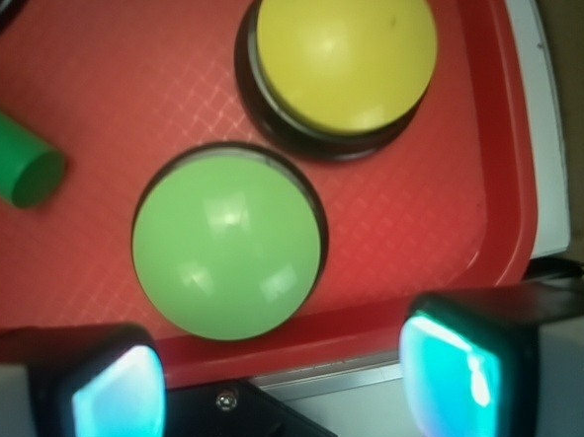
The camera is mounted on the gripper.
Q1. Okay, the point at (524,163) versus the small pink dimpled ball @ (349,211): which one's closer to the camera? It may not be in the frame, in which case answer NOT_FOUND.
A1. NOT_FOUND

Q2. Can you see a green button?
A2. yes

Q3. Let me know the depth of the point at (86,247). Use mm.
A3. ~148 millimeters

